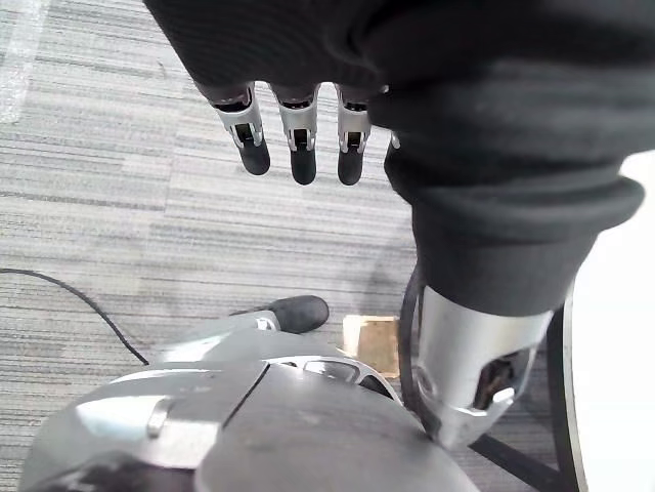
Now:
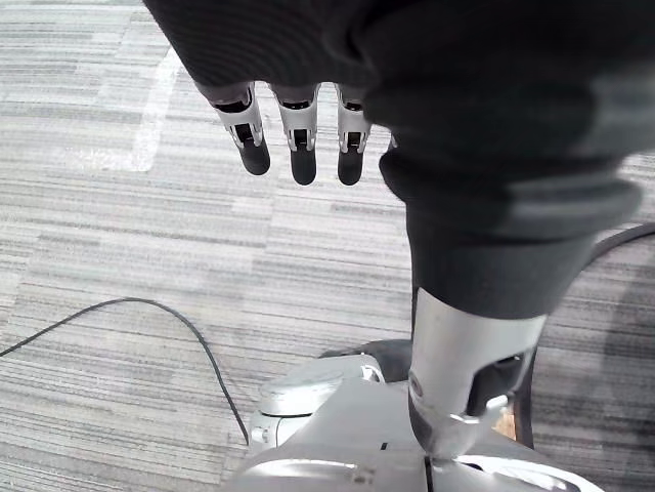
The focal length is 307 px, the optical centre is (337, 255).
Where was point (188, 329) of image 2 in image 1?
[79, 300]
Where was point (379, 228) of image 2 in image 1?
[286, 191]
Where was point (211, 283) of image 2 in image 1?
[102, 249]
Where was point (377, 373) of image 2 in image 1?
[270, 323]
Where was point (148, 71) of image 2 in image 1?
[12, 2]
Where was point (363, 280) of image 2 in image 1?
[270, 242]
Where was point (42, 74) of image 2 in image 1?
out of view
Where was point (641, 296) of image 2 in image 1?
hidden
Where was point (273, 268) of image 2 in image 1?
[174, 232]
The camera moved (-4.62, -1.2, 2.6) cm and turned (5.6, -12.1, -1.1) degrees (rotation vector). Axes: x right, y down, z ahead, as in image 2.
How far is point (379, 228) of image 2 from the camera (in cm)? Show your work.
Same point in image 1: (286, 191)
Lens distortion: small
Corrected for the turn = (286, 191) rotated by (-5.6, 12.1, 1.1) degrees = (353, 222)
Disparity in x = 353 − 379 = -26 px
Pixels from centre = 353 − 337 = 16 px
Depth = (focal length × move right − pixels from centre × move ahead) / disparity = (307 × (-4.62) − 16 × 2.6) / (-26) = (-1418.34 − 41.6) / (-26) = -1459.94 / (-26) = 56.2 cm
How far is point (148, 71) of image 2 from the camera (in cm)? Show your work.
Same point in image 1: (12, 2)
Lens distortion: too large to triangulate
Estimated depth ≈ 65.7 cm
